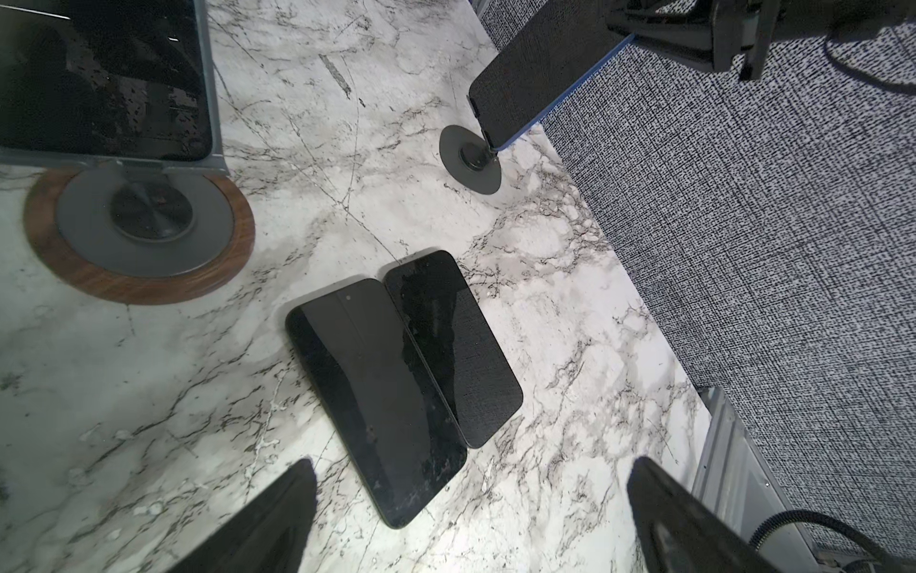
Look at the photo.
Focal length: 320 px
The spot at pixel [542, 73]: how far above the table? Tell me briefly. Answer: Its height is 11.3 centimetres.
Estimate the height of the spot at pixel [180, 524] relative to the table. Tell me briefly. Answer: Its height is 0.0 centimetres.
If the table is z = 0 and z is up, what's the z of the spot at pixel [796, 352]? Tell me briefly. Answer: Its height is 10.5 centimetres.
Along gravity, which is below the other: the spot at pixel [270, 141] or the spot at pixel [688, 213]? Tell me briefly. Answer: It's the spot at pixel [270, 141].
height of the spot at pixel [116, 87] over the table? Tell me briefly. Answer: It's 8.9 centimetres up.
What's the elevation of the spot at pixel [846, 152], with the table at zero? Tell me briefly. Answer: It's 23.3 centimetres up.
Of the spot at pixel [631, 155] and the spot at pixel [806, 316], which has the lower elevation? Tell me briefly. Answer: The spot at pixel [631, 155] is lower.
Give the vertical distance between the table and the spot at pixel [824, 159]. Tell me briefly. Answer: It's 21.7 centimetres up.
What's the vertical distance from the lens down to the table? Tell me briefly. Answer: It's 22.9 centimetres up.
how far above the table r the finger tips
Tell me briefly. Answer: The tips are 13.8 centimetres up.
